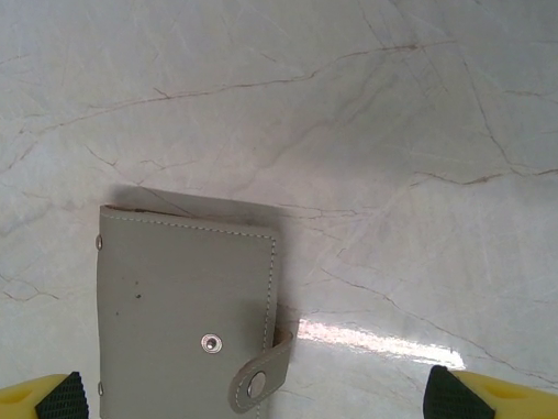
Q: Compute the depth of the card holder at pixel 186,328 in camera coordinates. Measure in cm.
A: 18.1 cm
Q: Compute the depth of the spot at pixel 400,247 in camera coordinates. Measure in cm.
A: 17.2 cm
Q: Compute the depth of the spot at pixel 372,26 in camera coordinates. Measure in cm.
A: 16.1 cm
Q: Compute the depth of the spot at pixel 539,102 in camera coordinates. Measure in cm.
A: 15.5 cm
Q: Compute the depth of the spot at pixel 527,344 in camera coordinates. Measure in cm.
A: 16.9 cm
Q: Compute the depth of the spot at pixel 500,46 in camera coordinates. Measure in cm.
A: 15.5 cm
